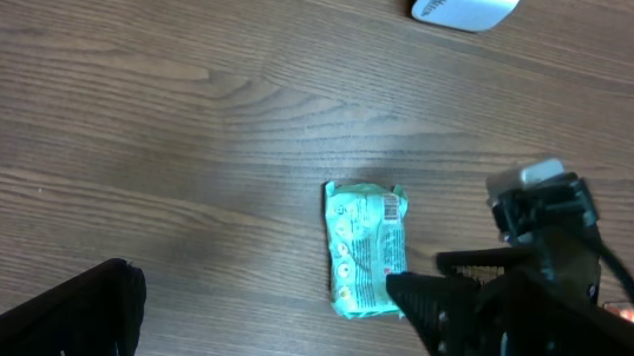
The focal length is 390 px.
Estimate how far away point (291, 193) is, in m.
0.362
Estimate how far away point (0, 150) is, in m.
0.323
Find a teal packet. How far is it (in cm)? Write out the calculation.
Pixel: (366, 210)
Edge pixels: (365, 184), (365, 316)
Size in the image = 316 - 184 = 132 px
Physical size ≈ 12.0 cm
Distance from the camera = focal length · physical size / size in the image = 390 · 12.0 / 132 = 35.5 cm
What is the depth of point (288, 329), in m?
0.356
